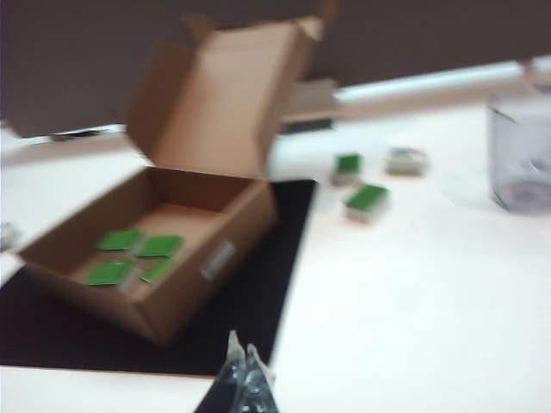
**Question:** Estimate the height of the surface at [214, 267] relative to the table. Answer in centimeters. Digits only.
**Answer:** 2.7

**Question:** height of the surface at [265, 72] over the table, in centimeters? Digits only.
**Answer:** 14.1

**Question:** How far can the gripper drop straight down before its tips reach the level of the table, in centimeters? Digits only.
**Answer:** 17.8

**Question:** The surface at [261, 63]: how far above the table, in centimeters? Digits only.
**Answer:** 14.9

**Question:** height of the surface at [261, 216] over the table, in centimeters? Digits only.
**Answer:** 2.9

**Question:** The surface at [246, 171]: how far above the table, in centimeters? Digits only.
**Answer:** 6.3

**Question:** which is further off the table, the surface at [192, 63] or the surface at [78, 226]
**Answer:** surface at [192, 63]

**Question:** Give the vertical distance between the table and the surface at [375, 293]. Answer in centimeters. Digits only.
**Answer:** 0.0

